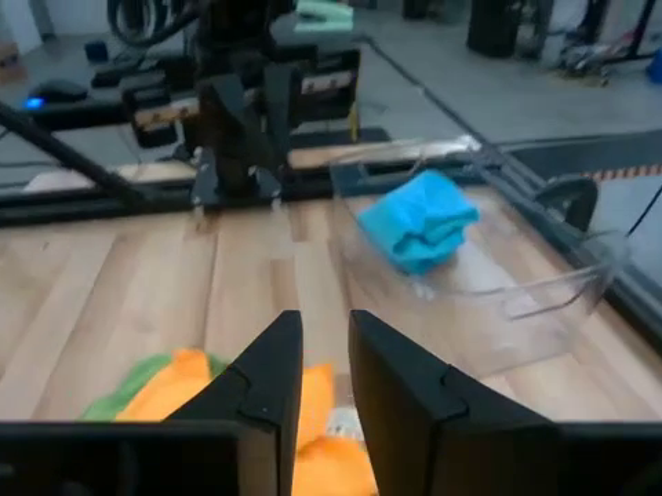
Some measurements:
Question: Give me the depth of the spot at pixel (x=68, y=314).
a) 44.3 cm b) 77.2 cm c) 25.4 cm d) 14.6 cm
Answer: a

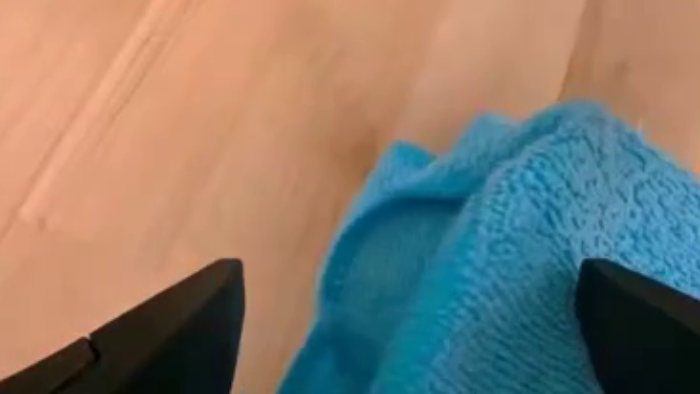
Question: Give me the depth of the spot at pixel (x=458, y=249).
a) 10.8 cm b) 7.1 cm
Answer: a

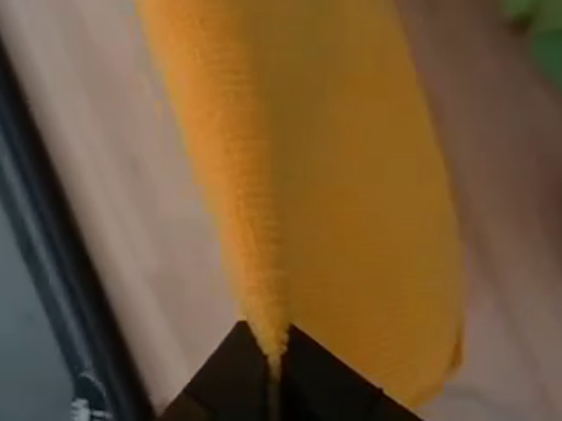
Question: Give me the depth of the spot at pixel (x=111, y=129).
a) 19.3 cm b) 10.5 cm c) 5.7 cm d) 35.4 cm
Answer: d

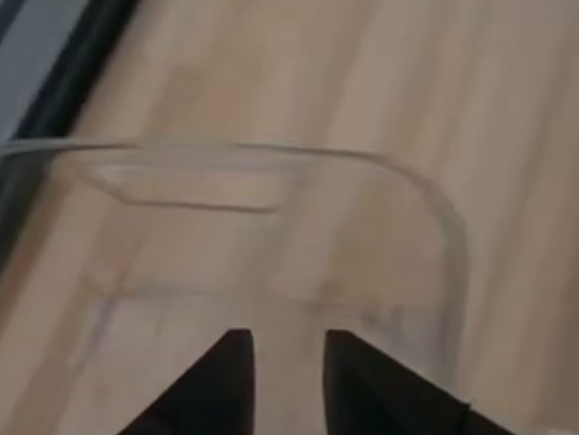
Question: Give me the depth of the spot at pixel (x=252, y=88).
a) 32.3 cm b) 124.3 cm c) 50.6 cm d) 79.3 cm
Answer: a

